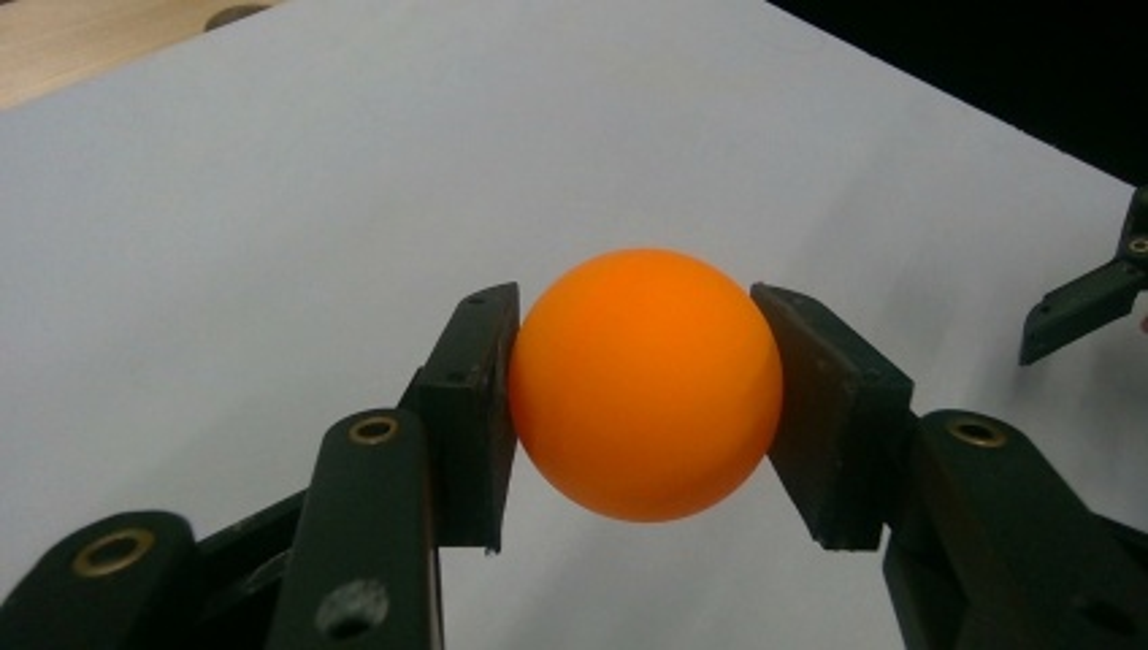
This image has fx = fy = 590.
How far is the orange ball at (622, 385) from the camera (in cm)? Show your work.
True span ≈ 4.0 cm
Endpoints: (510, 385), (781, 385)
Span in pixels = 781 - 510 = 271 px
Distance = focal length * true span / span in pixels = 590 * 4.0 / 271 = 8.7 cm
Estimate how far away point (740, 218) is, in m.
0.269
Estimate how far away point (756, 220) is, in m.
0.269
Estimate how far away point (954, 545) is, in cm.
6.0
